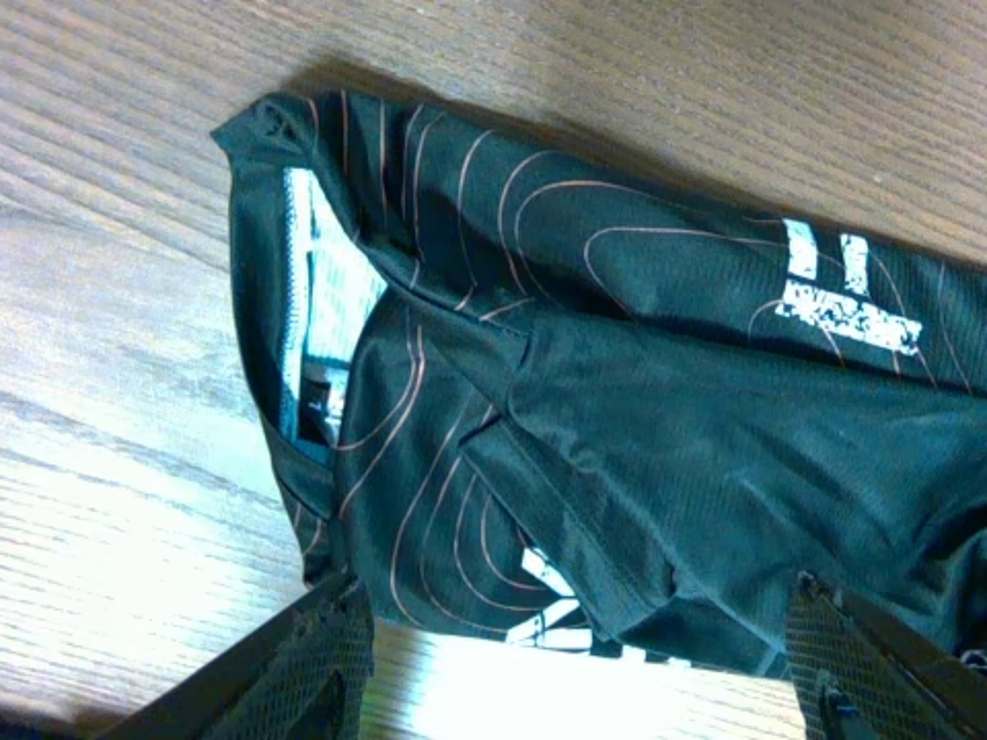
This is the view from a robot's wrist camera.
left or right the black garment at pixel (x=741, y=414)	right
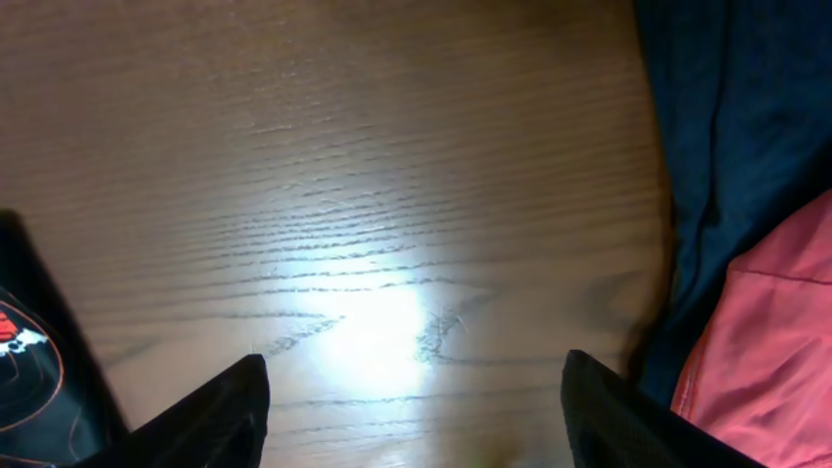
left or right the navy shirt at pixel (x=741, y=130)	right
